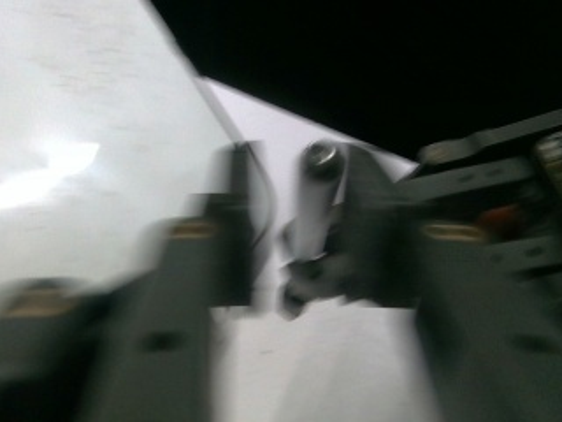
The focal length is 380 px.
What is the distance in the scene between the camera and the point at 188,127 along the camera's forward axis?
0.26 meters

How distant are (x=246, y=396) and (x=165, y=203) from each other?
0.411 feet

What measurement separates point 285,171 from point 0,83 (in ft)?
0.84

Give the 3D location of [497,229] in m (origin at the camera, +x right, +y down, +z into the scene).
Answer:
(0.078, 0.007, 0.137)

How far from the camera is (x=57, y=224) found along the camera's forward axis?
0.603ft

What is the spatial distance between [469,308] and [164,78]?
0.25 metres

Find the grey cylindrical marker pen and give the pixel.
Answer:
[315, 206]

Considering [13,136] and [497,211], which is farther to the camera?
[13,136]

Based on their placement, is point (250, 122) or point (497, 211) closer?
point (497, 211)

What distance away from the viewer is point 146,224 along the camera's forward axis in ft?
0.71

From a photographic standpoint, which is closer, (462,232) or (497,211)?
(462,232)

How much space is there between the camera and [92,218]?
19.7 cm

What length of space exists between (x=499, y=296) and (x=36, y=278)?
183mm

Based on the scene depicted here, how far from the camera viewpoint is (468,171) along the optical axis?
141mm

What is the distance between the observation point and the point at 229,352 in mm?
242

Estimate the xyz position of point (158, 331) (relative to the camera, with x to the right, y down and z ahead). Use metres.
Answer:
(-0.018, 0.018, 0.055)

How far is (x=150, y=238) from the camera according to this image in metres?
0.22

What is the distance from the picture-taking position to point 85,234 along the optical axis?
0.19m
